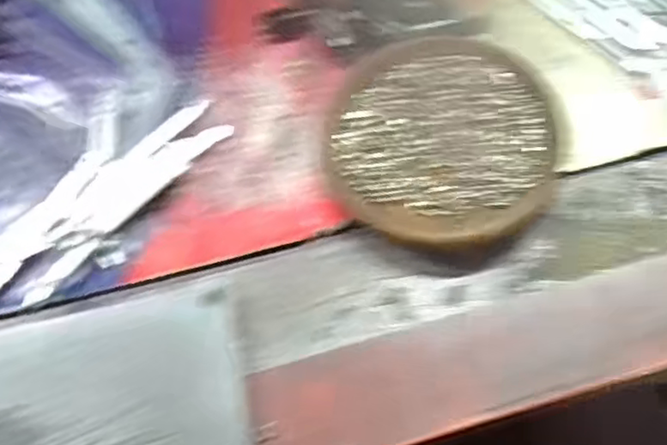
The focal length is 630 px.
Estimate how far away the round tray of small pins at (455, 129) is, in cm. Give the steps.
Opposite edges: (320, 142), (560, 142)
Actual size ≈ 11.9 cm
Size in pixels = 560 - 320 = 240 px
Depth = focal length × actual size / size in pixels = 630 × 11.9 / 240 = 31.2 cm
